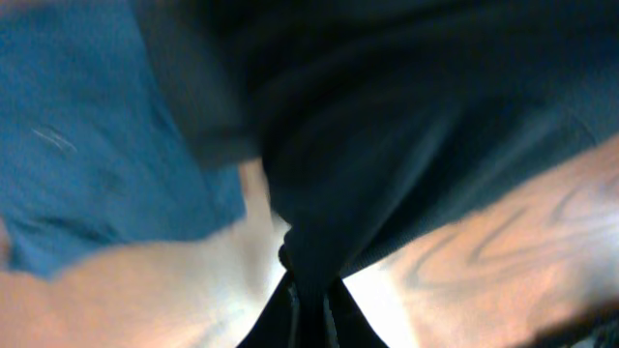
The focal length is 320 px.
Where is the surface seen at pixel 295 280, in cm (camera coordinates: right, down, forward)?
(-0.4, 2.8, 8.3)

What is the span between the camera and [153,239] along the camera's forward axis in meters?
0.30

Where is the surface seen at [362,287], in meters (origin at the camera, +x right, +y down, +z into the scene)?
(0.068, 0.153, 0.424)

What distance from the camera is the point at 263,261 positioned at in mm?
403

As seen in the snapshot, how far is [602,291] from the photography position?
0.48 meters

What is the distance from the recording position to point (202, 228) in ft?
1.02

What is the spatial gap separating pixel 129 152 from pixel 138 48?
98mm

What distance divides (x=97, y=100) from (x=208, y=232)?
0.16m

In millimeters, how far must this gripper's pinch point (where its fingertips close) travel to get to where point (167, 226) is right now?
244

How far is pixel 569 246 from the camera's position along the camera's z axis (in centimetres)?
46.5

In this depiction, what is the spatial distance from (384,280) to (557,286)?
0.900 ft

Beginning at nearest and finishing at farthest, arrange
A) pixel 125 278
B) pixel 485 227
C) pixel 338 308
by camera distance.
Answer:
pixel 338 308
pixel 125 278
pixel 485 227

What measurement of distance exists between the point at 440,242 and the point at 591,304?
0.28 m

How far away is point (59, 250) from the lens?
0.32 meters

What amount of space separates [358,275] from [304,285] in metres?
0.36

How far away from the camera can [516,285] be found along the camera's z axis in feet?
1.50

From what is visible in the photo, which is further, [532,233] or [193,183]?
[532,233]

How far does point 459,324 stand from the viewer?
45.0 cm

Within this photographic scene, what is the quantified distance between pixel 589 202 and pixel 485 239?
0.18 meters

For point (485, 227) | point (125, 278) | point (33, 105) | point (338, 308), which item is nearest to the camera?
point (338, 308)

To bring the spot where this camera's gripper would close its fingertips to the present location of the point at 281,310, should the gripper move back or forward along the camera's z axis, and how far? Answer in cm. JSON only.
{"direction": "back", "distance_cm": 2.8}

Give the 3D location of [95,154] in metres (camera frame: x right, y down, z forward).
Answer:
(-0.195, -0.018, 0.280)

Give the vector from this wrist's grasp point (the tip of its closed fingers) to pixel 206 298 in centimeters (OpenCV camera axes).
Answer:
(-13.3, 12.3, 30.1)

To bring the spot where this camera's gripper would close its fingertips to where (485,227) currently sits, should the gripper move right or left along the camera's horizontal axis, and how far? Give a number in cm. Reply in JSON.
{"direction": "right", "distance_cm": 24.6}

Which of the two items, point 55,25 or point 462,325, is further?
point 462,325

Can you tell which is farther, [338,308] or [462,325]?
[462,325]

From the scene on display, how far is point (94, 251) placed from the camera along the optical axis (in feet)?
1.10
